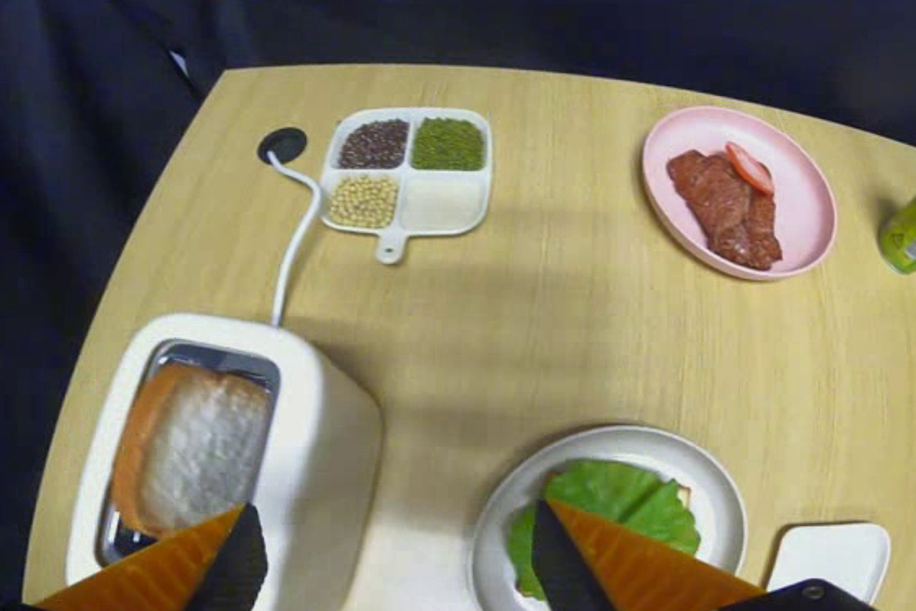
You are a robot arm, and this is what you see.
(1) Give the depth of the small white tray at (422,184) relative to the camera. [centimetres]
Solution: 49 cm
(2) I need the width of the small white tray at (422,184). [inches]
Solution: 6 in
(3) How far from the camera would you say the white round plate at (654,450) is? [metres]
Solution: 0.35 m
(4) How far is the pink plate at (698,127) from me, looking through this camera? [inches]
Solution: 19 in
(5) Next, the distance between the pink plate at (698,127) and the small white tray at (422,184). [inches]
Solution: 12 in
